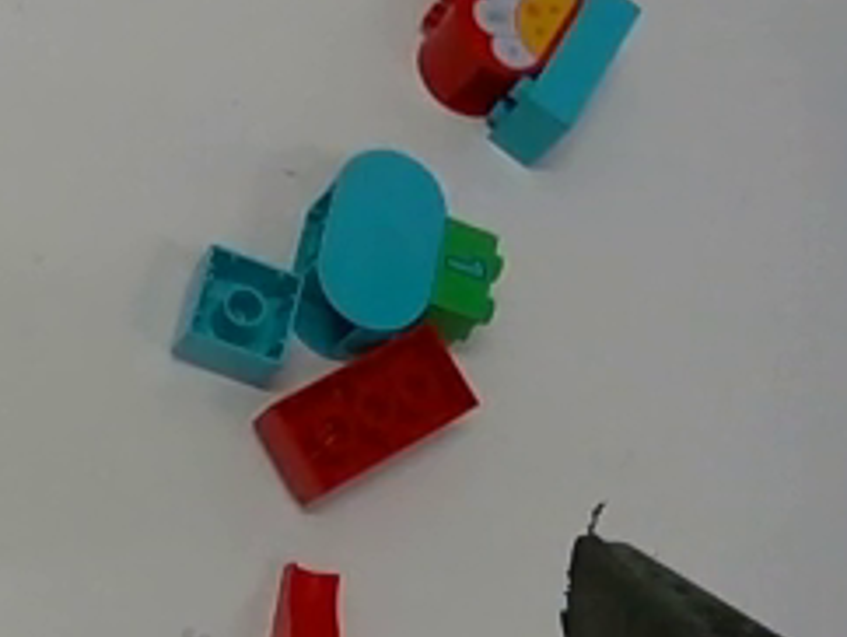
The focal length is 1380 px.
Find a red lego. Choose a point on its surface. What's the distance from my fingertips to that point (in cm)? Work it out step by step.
Where the fingertips would meet: at (185, 562), depth: about 14.9 cm
Red lego: at (400, 393), depth: about 42.8 cm
Ahead = object depth - fingertip depth = 42.8 - 14.9 = 27.9 cm
Right of the fingertips: about 5.5 cm
Down from the fingertips: about -2.1 cm
Straight-line distance = sqrt(ahead^2 + right^2 + down^2) = sqrt(27.9^2 + 5.5^2 + (-2.1)^2) = 28.5 cm
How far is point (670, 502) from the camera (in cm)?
47.2
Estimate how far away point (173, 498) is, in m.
0.42
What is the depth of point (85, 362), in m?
0.42
